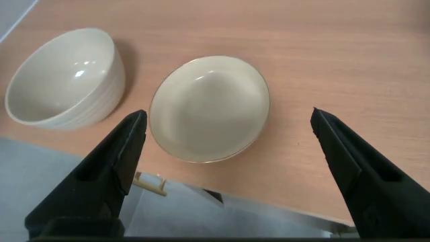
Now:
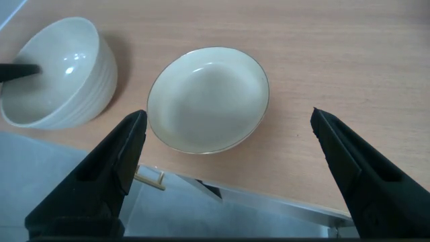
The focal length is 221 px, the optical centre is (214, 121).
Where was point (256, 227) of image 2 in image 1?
[257, 233]
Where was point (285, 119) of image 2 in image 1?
[286, 128]
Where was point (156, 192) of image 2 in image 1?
[158, 198]
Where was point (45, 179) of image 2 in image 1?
[46, 185]
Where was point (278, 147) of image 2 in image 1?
[279, 156]
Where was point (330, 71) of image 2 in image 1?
[331, 79]
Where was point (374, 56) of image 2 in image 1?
[374, 64]
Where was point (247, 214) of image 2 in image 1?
[249, 220]
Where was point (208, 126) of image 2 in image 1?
[209, 134]
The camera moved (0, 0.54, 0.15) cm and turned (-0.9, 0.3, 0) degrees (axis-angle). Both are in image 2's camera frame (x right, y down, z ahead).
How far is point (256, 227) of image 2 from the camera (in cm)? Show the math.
Match in image 1: (257, 233)
Lens distortion: small
With the camera's turn undone = (257, 233) rotated by (0.9, -0.3, 0) degrees = (255, 229)
Shift in y = 229 - 227 = 2 px, too small to triangulate
Depth ≈ 90.2 cm
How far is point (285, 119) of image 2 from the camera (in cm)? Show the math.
Match in image 1: (286, 128)
Lens distortion: small
With the camera's turn undone = (286, 128) rotated by (0.9, -0.3, 0) degrees = (285, 125)
Shift in y = 125 - 119 = 6 px, too small to triangulate
Depth ≈ 24.3 cm
